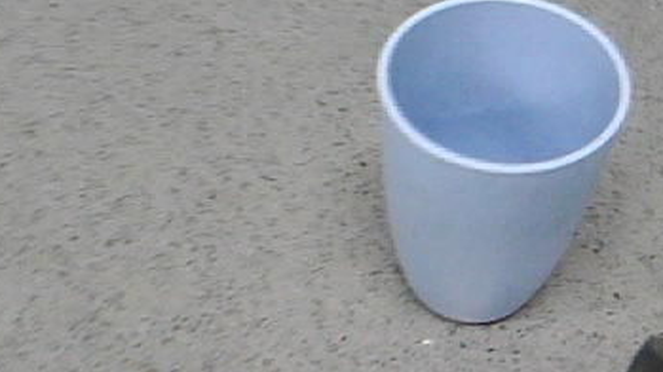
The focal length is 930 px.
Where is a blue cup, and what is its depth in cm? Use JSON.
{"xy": [502, 90], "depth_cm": 33.4}
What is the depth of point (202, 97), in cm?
42.4
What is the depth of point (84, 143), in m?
0.403
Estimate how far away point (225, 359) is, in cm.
34.3
